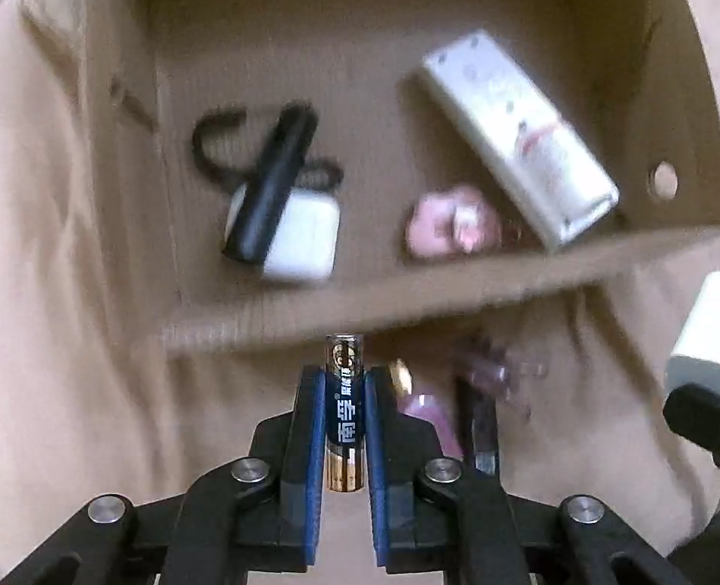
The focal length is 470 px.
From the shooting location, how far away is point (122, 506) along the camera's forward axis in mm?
70

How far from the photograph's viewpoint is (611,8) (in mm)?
221

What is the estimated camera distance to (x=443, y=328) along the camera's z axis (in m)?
0.24

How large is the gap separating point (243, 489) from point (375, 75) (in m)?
0.23

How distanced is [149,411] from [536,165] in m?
0.22

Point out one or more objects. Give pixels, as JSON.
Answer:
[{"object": "pink bottle", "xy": [429, 411]}]

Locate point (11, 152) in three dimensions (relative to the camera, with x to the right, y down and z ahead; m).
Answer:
(-0.213, -0.082, 0.219)

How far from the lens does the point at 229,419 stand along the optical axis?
21.8 cm

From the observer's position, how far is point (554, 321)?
250 millimetres

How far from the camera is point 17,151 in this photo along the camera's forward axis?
0.22m

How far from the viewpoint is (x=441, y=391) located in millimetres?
235

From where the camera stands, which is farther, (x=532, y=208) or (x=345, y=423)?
(x=532, y=208)

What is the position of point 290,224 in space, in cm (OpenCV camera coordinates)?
(-3.3, -3.2, 21.8)

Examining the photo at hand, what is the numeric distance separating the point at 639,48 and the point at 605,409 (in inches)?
8.43

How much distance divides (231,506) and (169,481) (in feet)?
0.54

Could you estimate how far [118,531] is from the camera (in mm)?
63

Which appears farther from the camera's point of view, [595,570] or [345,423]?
[345,423]

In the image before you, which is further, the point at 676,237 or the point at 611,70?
the point at 611,70
